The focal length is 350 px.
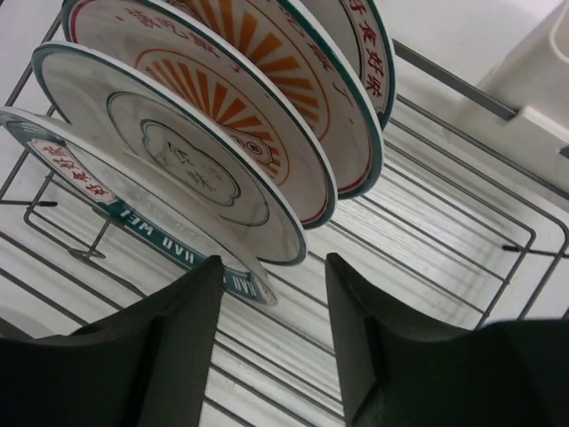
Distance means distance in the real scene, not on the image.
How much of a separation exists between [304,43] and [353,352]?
11.7 centimetres

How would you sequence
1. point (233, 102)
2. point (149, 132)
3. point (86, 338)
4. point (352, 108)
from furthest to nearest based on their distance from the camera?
point (149, 132)
point (233, 102)
point (352, 108)
point (86, 338)

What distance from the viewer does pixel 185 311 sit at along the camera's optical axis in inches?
3.66

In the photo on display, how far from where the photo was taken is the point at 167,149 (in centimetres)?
21.2

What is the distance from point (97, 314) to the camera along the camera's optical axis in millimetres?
306

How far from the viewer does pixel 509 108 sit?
0.619ft

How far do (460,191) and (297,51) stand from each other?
0.714 feet

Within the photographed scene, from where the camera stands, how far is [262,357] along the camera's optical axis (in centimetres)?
30.5

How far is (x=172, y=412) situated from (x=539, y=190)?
281mm

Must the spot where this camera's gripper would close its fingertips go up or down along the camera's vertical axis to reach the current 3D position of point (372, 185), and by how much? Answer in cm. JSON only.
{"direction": "up", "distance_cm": 3.5}

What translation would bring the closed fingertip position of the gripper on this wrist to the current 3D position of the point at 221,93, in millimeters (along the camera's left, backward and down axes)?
(28, -29, -81)

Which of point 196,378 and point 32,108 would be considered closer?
point 196,378

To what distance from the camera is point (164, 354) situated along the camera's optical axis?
0.076 metres

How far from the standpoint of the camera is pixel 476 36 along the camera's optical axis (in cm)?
30.1

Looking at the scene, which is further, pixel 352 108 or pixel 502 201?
pixel 502 201

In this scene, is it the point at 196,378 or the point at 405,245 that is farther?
the point at 405,245

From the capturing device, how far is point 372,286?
104mm

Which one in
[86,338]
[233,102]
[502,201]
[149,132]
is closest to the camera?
[86,338]

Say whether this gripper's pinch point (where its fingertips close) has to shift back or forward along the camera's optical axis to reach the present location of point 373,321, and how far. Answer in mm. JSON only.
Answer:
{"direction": "back", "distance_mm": 73}

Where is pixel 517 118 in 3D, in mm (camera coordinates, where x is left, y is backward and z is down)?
(-124, -187, -52)

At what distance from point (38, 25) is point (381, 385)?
0.393m

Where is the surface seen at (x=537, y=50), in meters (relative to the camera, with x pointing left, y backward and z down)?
(-0.115, -0.160, -0.076)

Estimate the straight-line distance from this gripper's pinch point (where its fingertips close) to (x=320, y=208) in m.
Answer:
0.065

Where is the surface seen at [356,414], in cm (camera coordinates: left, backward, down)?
(-1.7, -8.5, 4.8)

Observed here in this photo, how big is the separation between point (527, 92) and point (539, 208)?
14.0cm

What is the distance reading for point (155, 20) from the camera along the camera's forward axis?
147 millimetres

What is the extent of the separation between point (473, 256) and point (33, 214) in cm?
38.7
